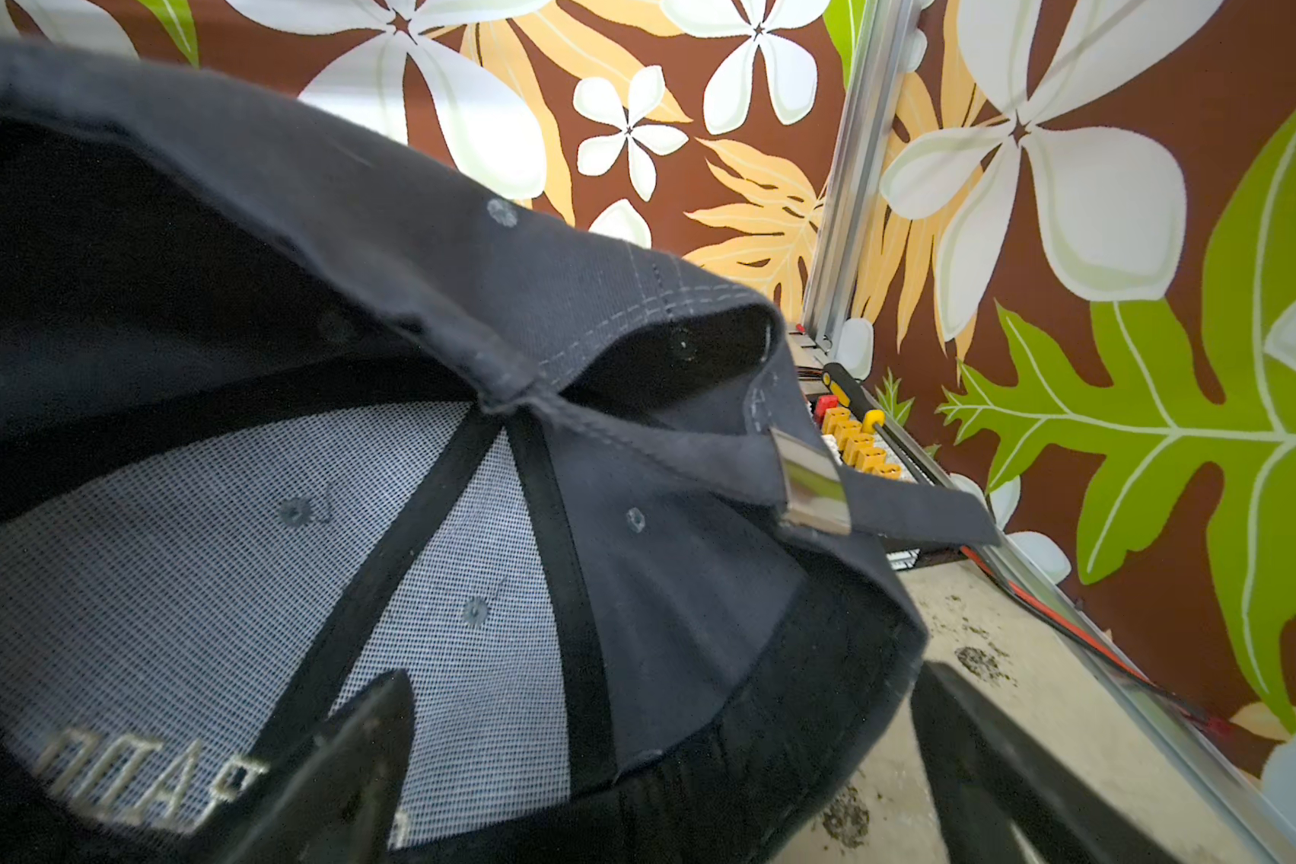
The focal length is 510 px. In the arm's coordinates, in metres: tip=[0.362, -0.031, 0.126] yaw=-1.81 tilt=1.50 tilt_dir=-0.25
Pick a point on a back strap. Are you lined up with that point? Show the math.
Back strap: at (692, 457)
Where the gripper would land, going straight down: (652, 840)
Error right in the image ≈ 0.004 m
Error up in the image ≈ 0.017 m
Image right, in the arm's axes = (cos(yaw), sin(yaw)) = (cos(-1.81), sin(-1.81)) = (-0.237, -0.972)
Image up, in the arm's axes = (-sin(yaw), cos(yaw)) = (0.972, -0.237)
Move = error right × image right + error up × image up = 0.004 × (-0.237, -0.972) + 0.017 × (0.972, -0.237) = (0.016, -0.008) m
New position = tip + move = (0.362, -0.031) + (0.016, -0.008) = (0.378, -0.039) m
Distance to move = √(0.016² + (-0.008)²) = 0.018 m
Lined up (within 0.02 m)? 0.018 < 0.02, so yes
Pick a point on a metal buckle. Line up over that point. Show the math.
Metal buckle: at (810, 489)
Where the gripper would land, going straight down: (652, 840)
Error right in the image ≈ 0.029 m
Error up in the image ≈ 0.025 m
Image right, in the arm's axes = (cos(yaw), sin(yaw)) = (cos(-1.81), sin(-1.81)) = (-0.237, -0.972)
Image up, in the arm's axes = (-sin(yaw), cos(yaw)) = (0.972, -0.237)
Move = error right × image right + error up × image up = 0.029 × (-0.237, -0.972) + 0.025 × (0.972, -0.237) = (0.017, -0.034) m
New position = tip + move = (0.362, -0.031) + (0.017, -0.034) = (0.379, -0.065) m
Distance to move = √(0.017² + (-0.034)²) = 0.038 m
Already lined up (within 0.02 m)? 0.038 ≥ 0.02, so no
